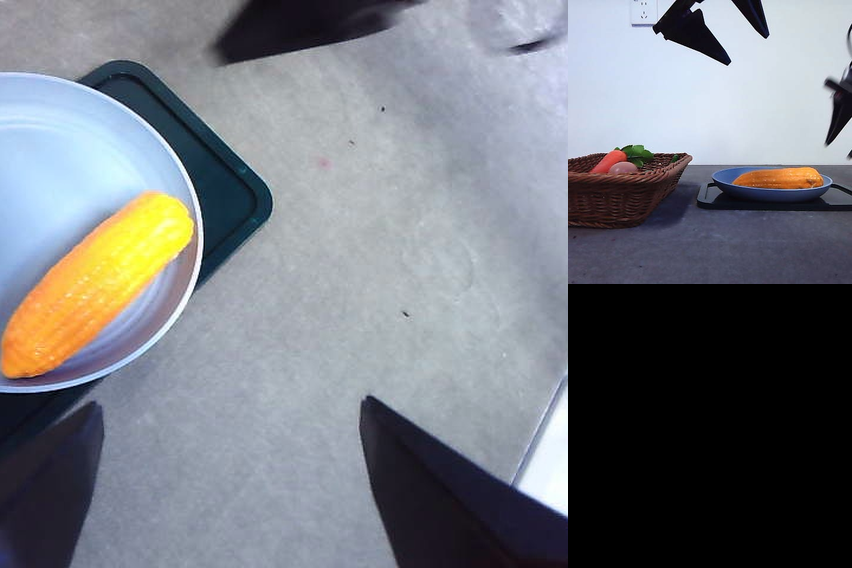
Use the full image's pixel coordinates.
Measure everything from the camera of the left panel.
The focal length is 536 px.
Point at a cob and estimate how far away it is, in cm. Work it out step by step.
Position in the image: (97, 285)
Edge pixels: (1, 371), (179, 201)
Size in pixels = sqrt((179 - 1)^2 + (371 - 201)^2) = 246 px
Real size ≈ 13.6 cm
Distance from the camera = focal length * real size / size in pixels = 536 * 13.6 / 246 = 29.6 cm
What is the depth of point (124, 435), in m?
0.32
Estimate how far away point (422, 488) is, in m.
0.09
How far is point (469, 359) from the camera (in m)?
0.41
